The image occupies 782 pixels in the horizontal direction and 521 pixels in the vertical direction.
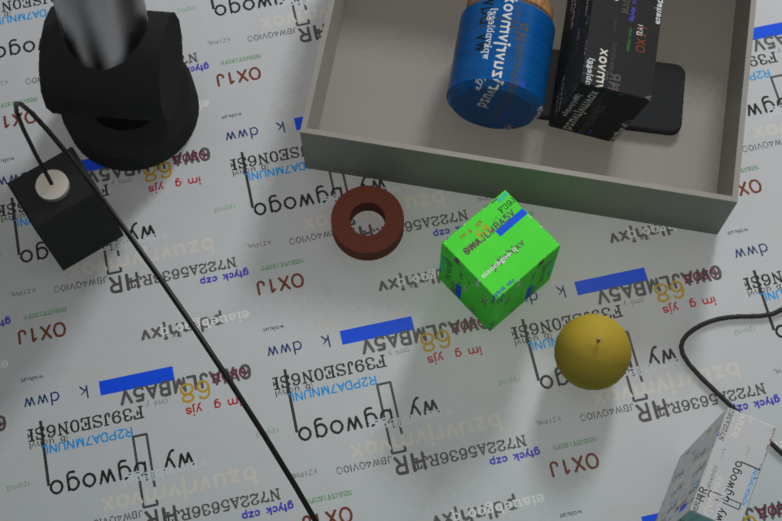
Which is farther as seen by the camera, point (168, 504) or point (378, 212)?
point (378, 212)

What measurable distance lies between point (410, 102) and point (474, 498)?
374 millimetres

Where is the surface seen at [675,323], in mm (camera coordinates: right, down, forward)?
(251, 56, 1158)

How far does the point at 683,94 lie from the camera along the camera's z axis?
1226 millimetres

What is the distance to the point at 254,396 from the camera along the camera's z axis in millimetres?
1136

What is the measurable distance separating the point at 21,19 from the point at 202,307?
1.144 feet

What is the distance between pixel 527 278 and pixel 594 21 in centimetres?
23.7

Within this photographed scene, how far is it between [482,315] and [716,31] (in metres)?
0.373

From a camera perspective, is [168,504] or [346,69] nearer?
[168,504]

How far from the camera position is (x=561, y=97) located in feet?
3.879

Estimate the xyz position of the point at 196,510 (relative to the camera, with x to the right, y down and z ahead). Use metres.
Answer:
(-0.163, 0.210, 1.102)

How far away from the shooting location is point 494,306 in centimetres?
109.3

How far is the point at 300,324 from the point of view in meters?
1.159

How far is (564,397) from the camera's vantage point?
3.722ft

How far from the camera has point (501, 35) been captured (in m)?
1.155

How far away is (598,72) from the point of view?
112.9cm
